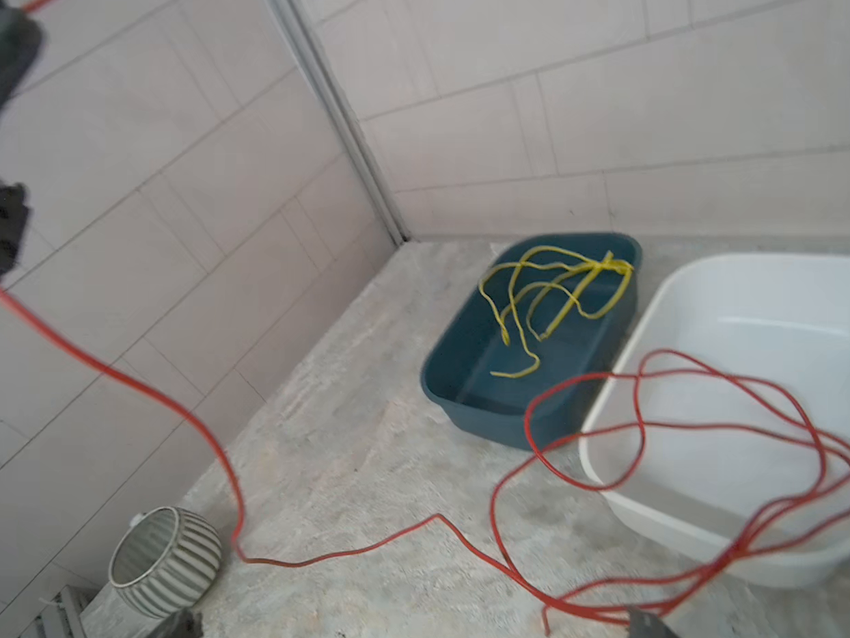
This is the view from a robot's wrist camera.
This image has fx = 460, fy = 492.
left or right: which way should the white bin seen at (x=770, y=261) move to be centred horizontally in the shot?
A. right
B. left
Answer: B.
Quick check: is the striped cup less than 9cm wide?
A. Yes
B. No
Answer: B.
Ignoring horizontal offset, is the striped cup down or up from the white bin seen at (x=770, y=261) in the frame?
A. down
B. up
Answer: A.
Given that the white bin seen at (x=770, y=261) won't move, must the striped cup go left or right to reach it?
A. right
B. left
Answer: A.
